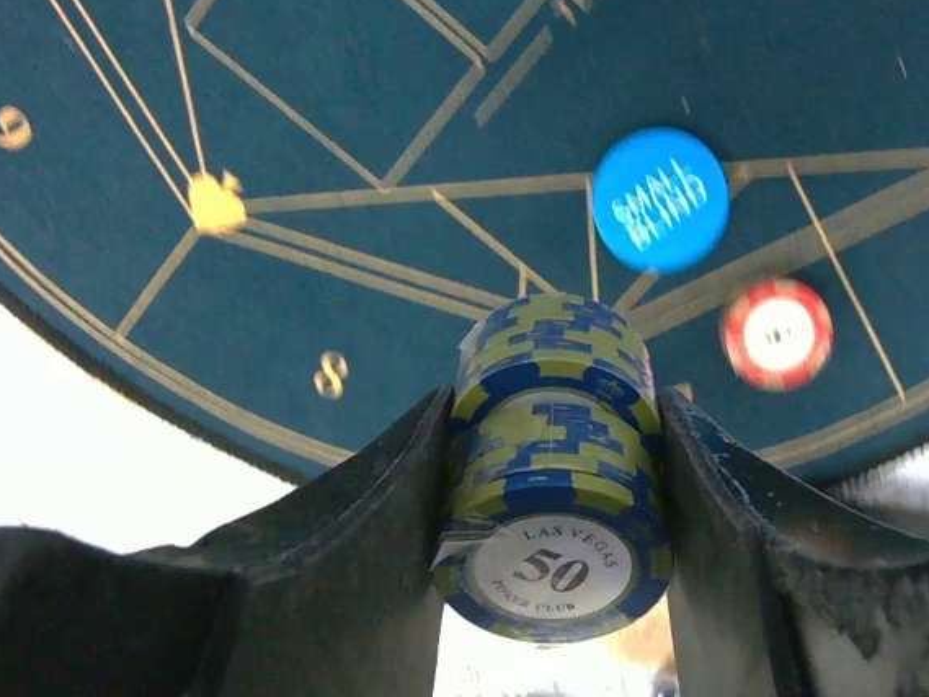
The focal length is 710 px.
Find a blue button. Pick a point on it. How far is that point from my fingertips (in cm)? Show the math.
Where the fingertips would meet: at (556, 400), depth ~ 14.9 cm
Blue button: at (662, 199), depth ~ 26.2 cm
Forward = object depth - fingertip depth = 26.2 - 14.9 = 11.3 cm
Right of the fingertips ~ 3.9 cm
Down from the fingertips ~ -6.0 cm
Total distance = sqrt(forward**2 + right**2 + down**2) = sqrt(11.3**2 + 3.9**2 + (-6.0)**2) = 13.4 cm
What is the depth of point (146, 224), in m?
0.270
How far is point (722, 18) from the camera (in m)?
0.249
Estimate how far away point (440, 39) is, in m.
0.252
